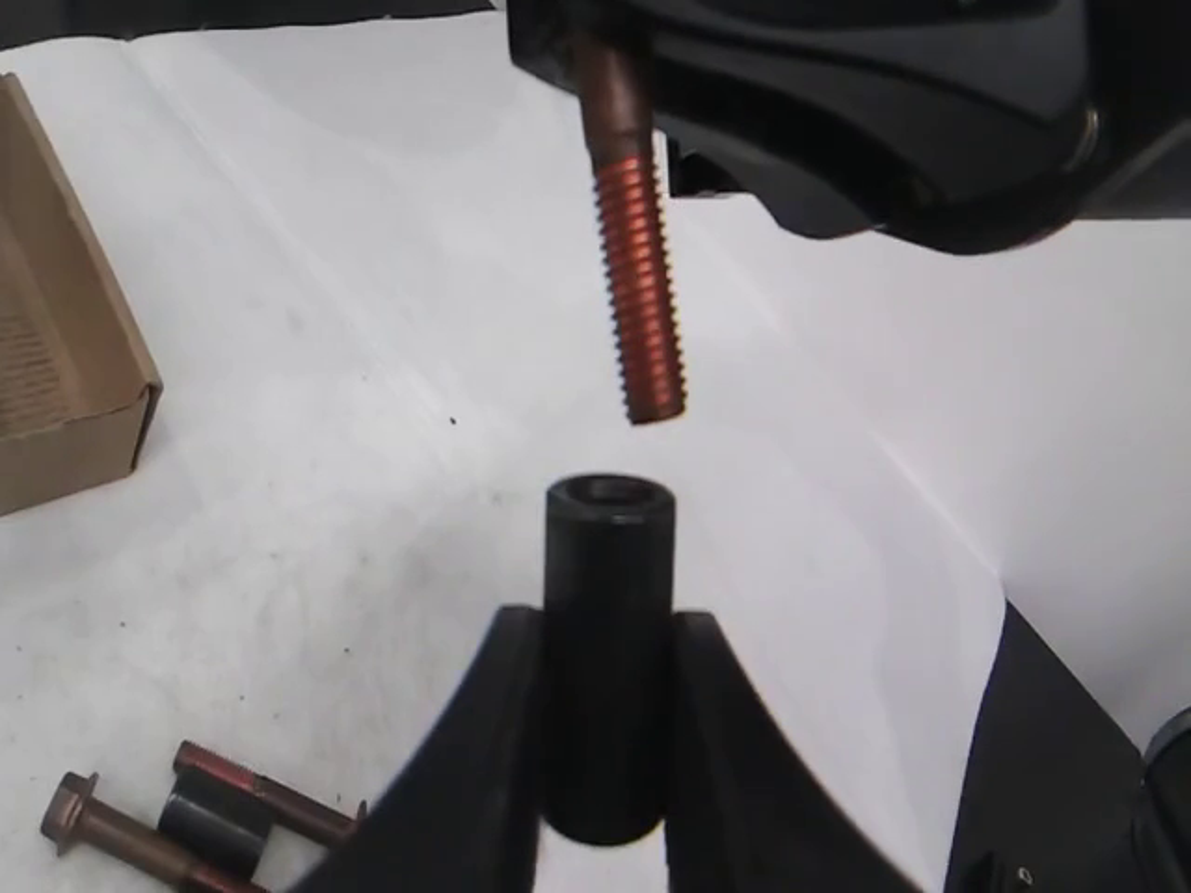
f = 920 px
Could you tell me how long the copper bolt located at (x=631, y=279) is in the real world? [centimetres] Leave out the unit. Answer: 4.1
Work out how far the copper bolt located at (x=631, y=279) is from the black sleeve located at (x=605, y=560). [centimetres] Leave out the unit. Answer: 3.2
